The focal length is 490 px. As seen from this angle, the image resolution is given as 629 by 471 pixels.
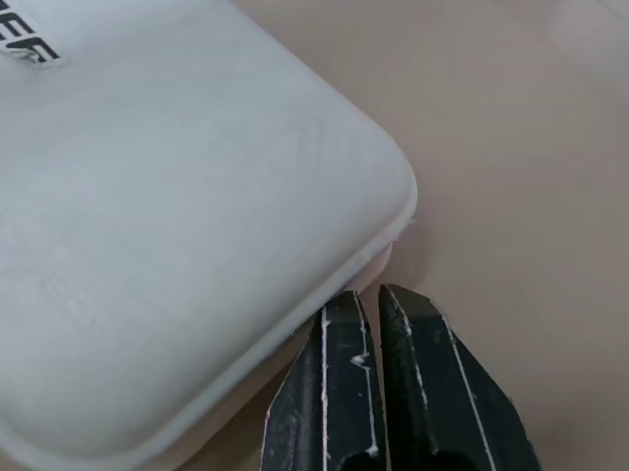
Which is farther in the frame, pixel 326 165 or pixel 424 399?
pixel 326 165

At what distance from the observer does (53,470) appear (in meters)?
0.068

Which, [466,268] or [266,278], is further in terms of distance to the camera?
[466,268]

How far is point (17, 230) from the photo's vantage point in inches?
3.24

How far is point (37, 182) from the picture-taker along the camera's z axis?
0.285 feet

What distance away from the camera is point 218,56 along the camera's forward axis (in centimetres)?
10.6

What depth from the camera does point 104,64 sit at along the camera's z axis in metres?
0.101

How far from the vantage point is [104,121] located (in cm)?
9.4

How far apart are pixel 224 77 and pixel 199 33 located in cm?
1.5

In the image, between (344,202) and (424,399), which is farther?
(344,202)

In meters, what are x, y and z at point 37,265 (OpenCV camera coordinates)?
(-0.045, 0.005, 0.079)

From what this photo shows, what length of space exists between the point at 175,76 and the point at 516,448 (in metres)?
0.090

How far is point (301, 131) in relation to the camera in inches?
3.79

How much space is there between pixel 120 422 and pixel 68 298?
2.1 centimetres

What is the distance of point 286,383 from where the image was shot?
66 millimetres

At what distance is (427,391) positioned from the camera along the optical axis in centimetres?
6.3

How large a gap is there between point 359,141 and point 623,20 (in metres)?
0.143

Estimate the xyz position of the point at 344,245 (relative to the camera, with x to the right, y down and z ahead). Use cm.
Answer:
(0.5, 0.2, 8.6)

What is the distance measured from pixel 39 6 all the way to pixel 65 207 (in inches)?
2.02

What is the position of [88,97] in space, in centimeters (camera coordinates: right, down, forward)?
(-4.4, -2.7, 9.6)

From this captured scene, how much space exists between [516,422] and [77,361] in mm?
61
